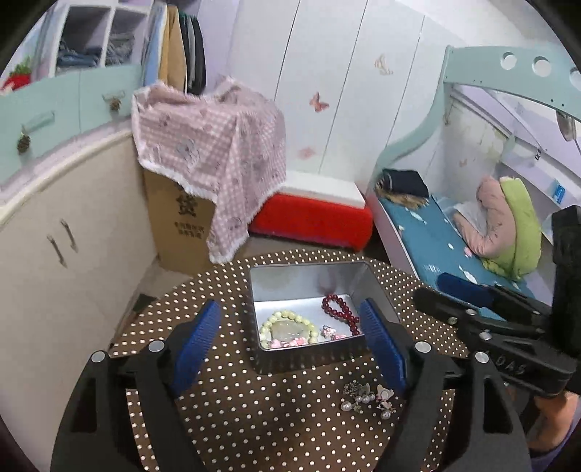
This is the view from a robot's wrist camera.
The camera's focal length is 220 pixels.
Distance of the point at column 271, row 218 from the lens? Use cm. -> The depth is 136.0 cm.
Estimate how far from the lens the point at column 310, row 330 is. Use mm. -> 248 mm, roughly.
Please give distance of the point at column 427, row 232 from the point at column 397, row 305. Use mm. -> Around 1047 mm.
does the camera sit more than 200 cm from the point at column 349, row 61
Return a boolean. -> False
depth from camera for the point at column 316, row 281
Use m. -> I'd say 0.269 m.
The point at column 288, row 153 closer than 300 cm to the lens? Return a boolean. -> True
